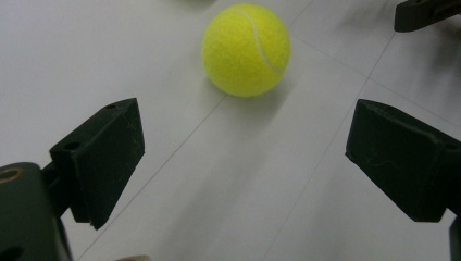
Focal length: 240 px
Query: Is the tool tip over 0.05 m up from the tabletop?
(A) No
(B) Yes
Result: (B) Yes
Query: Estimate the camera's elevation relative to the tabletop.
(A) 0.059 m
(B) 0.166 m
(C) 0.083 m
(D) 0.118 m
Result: (B) 0.166 m
